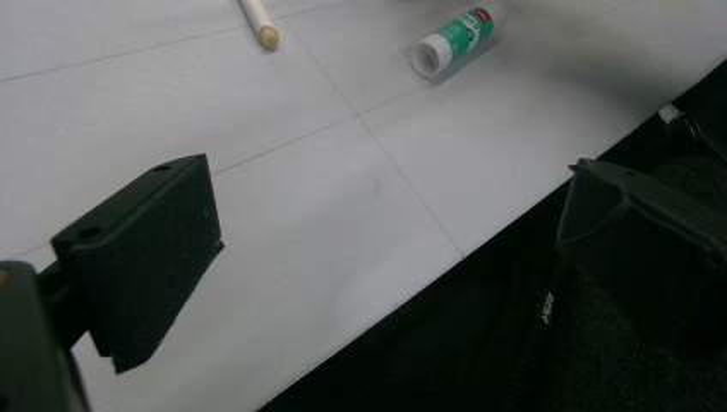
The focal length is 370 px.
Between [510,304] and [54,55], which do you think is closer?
[54,55]

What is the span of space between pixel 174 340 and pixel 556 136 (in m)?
0.273

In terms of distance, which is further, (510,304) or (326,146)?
(510,304)

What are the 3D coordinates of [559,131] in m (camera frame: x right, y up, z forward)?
(0.147, 0.056, 0.277)

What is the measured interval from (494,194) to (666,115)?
21.4 cm

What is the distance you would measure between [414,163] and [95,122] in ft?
0.566

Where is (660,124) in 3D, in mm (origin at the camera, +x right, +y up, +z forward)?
(256, 71, 318)

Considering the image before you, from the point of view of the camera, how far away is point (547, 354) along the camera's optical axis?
23.5cm

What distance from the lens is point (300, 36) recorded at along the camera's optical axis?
9.88 inches

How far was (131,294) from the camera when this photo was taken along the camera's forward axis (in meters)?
0.065

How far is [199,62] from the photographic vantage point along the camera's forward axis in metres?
0.220

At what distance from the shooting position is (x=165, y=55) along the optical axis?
0.216m

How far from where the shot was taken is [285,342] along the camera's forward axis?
0.165 metres

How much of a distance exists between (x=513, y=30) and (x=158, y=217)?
1.104ft

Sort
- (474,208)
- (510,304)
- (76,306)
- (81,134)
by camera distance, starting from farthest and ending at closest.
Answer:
1. (510,304)
2. (474,208)
3. (81,134)
4. (76,306)

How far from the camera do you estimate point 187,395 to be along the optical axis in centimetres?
14.7

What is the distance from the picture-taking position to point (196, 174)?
0.084 meters
